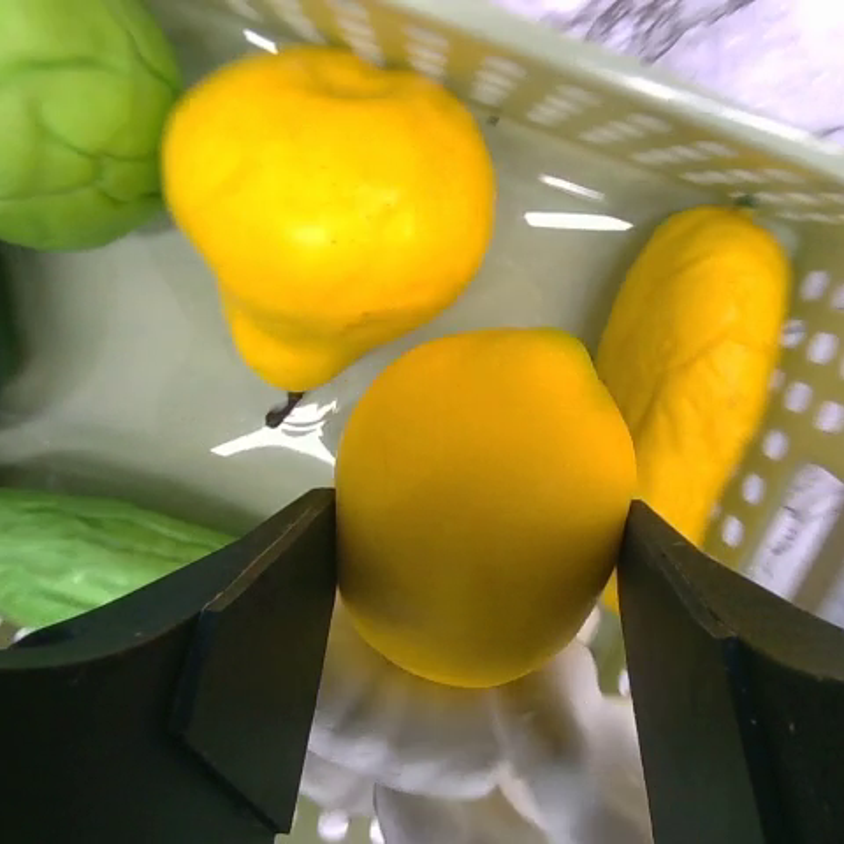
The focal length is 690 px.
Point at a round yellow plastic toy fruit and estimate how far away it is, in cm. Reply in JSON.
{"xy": [486, 470], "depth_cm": 12.1}
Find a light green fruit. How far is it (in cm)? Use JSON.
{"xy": [55, 88], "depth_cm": 12.8}
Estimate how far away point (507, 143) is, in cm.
19.4
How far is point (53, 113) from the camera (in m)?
0.129
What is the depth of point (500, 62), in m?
0.126
